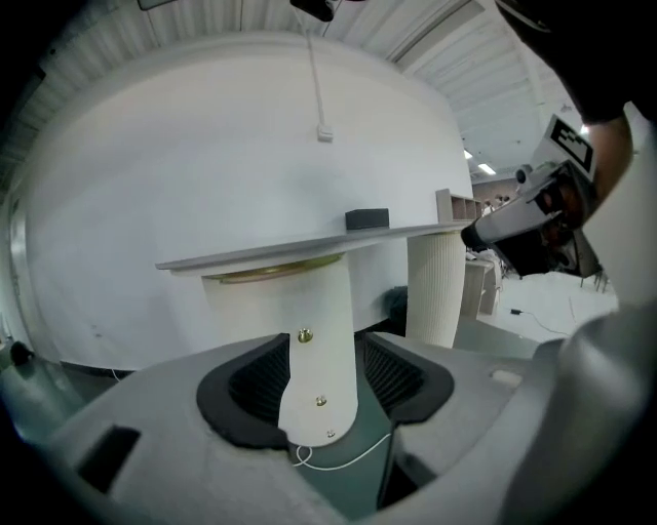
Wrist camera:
range the point at (x=314, y=199) to the ribbed white column at pixel (x=434, y=287): 74.6 centimetres.
the white pedestal at pixel (x=307, y=307) vs the point at (x=412, y=335) farther: The point at (x=412, y=335).
the point at (x=401, y=263) depth: 106.4 centimetres.
